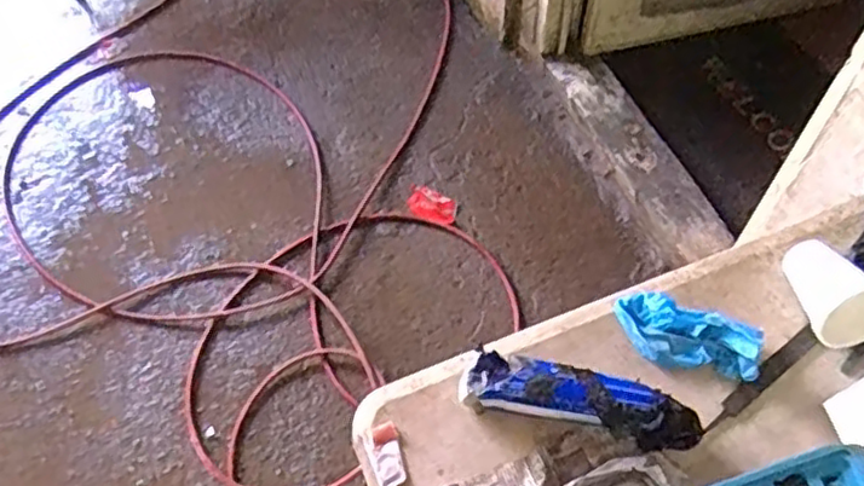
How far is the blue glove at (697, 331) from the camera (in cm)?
79.0
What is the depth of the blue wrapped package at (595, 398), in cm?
74.5
